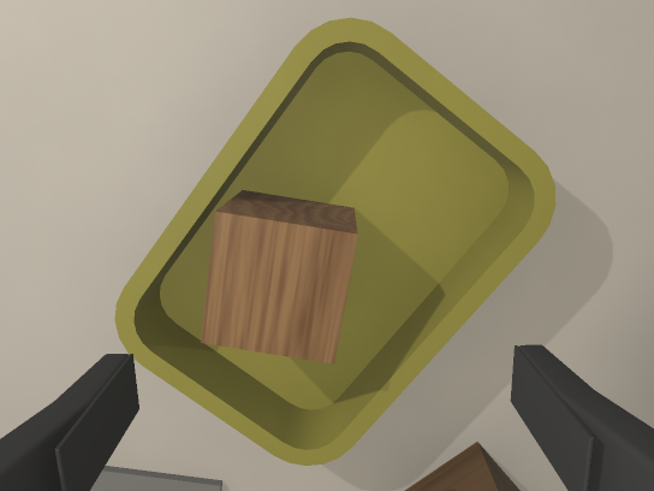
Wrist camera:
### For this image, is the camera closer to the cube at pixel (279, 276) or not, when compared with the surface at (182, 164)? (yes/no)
Yes.

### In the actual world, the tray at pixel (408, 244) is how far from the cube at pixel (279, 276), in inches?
2.5 inches.

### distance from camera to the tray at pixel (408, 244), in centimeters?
20.0 centimeters.

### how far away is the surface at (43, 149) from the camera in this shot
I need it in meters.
0.197 meters.

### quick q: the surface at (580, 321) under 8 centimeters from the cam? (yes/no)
No.

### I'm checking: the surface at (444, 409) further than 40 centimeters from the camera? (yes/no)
No.

